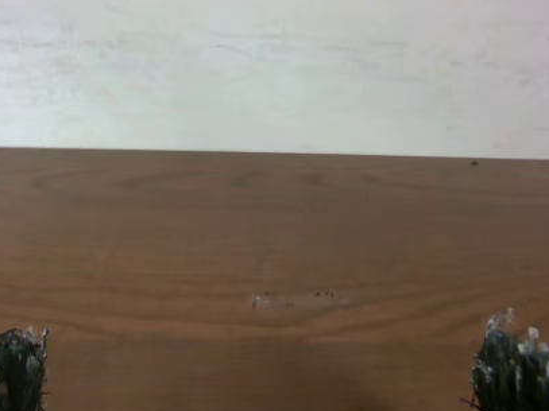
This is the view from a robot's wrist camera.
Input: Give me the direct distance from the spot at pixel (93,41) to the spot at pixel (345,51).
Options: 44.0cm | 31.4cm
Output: 31.4cm
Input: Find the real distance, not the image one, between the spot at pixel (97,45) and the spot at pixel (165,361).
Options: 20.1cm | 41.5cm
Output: 41.5cm
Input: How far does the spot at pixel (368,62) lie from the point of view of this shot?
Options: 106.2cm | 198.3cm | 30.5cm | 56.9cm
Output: 56.9cm
